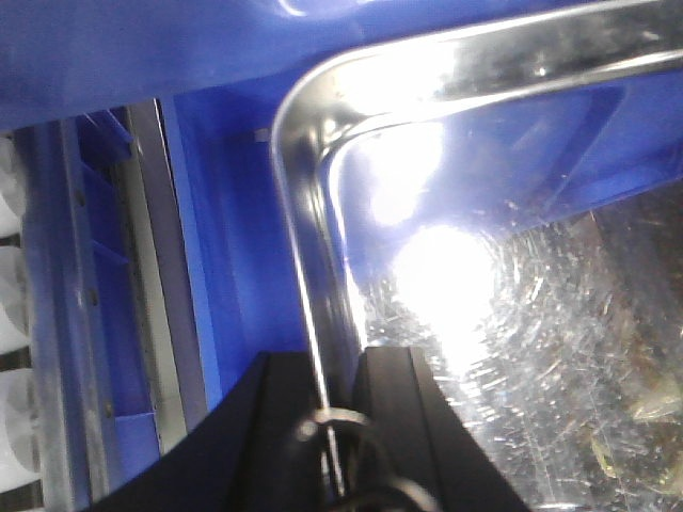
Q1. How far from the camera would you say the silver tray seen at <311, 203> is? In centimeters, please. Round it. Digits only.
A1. 16

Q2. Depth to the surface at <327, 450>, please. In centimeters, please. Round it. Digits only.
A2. 10

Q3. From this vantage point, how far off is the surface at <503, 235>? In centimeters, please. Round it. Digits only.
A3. 20

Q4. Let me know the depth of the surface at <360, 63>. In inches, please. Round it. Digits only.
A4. 5

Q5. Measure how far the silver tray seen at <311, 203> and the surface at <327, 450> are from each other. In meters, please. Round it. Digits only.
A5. 0.08

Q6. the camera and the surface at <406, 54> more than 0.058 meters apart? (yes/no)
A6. yes

